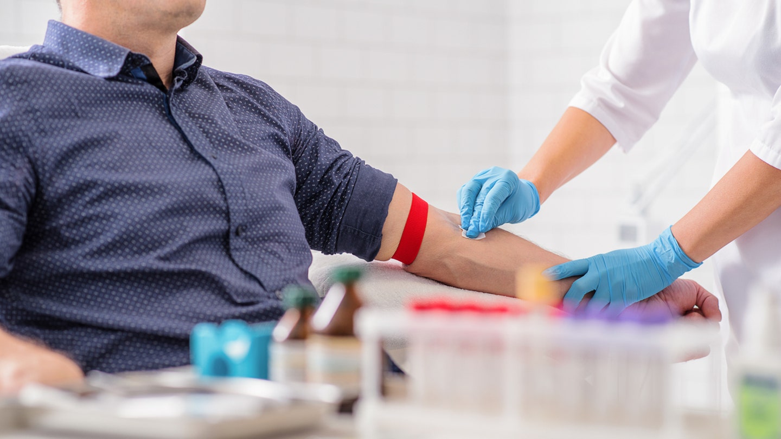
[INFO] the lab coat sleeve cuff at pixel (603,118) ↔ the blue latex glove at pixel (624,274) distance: 1.0 feet
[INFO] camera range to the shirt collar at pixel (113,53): 4.4 feet
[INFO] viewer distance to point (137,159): 4.2 feet
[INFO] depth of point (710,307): 5.0 feet
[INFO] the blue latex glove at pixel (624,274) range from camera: 4.9 feet
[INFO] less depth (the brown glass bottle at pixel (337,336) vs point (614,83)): The brown glass bottle at pixel (337,336)
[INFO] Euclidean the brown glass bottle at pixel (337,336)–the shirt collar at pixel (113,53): 1.7 feet
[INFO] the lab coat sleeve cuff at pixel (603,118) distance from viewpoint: 5.6 feet
